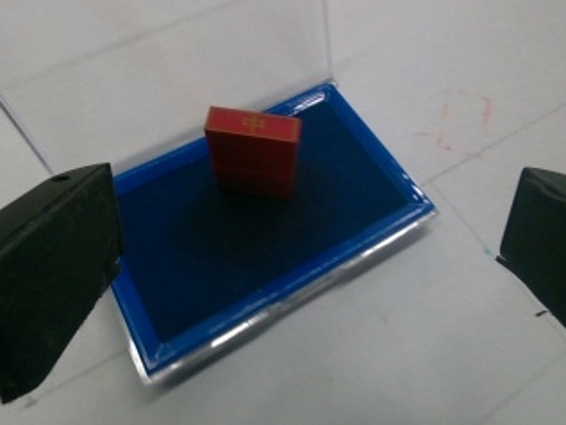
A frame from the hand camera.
the red block width across (millimetres):
33
